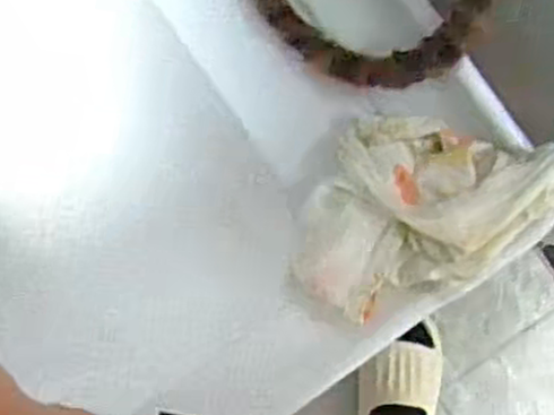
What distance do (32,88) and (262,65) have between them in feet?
0.694

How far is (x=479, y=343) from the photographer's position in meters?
1.335

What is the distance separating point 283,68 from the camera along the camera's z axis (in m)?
0.556

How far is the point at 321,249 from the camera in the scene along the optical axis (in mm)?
530

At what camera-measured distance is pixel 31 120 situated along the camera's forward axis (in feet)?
2.233

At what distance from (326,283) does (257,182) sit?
0.086 metres

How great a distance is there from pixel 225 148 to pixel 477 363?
87.2 cm

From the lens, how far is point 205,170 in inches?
23.52

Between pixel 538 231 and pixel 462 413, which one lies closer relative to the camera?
pixel 538 231

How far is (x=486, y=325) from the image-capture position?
132.8cm

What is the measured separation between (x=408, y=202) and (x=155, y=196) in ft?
0.648

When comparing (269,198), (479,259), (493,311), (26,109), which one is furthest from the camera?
(493,311)

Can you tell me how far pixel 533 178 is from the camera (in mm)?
501

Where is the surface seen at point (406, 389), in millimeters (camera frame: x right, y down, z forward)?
(185, 260, 1266)

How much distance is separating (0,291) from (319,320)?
0.271 meters

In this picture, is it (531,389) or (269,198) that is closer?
(269,198)

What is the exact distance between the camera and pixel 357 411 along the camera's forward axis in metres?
1.263

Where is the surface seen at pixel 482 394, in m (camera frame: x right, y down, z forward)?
(0.310, 0.282, 1.345)

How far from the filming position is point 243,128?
57.7cm

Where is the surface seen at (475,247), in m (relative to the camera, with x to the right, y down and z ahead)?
(0.114, 0.023, 0.508)

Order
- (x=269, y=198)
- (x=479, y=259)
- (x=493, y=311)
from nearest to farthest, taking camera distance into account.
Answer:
(x=479, y=259) < (x=269, y=198) < (x=493, y=311)

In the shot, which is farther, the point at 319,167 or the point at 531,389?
the point at 531,389

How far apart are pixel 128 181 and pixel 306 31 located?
0.589ft
